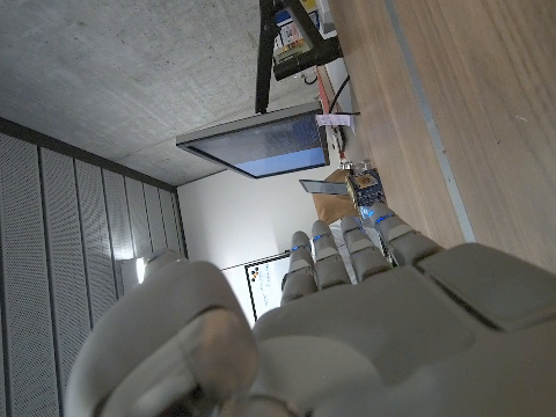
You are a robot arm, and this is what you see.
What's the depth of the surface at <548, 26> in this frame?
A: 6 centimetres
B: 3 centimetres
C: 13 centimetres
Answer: C
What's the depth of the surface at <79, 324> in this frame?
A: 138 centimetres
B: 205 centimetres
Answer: A
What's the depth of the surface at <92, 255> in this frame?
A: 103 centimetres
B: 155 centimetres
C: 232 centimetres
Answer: B
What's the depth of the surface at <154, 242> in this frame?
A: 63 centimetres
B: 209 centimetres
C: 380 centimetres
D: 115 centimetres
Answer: B
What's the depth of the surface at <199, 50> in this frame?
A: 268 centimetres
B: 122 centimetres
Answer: B
